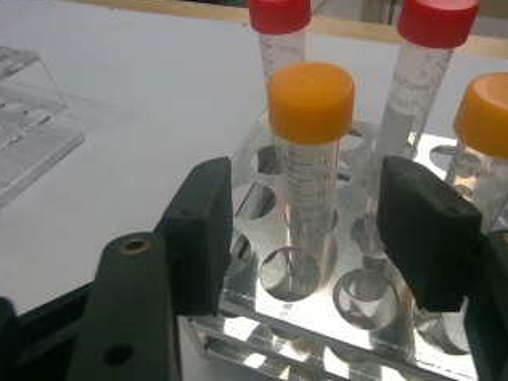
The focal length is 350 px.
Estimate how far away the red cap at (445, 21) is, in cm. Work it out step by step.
Actual span ~ 2.0 cm
Edge pixels: (399, 21), (473, 21)
Span in pixels = 473 - 399 = 74 px
Depth = focal length * actual span / span in pixels = 350 * 2.0 / 74 = 9.5 cm
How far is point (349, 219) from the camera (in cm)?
12.1
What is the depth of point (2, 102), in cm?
25.3
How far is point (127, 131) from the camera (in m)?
0.283
